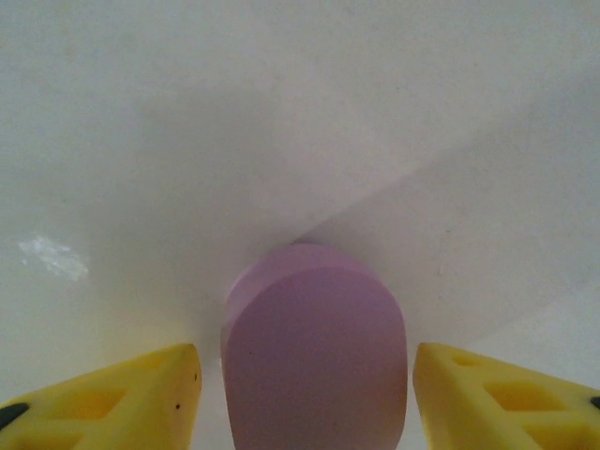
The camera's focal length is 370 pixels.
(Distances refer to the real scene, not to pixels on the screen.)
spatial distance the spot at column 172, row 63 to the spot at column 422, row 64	6.0 centimeters.
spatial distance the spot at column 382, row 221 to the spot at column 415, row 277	2.0 centimeters.
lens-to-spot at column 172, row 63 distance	7.9 centimeters.
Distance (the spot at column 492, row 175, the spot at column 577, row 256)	4.5 centimeters.
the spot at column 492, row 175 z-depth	10.4 centimeters.
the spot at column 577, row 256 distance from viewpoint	11.8 centimeters.
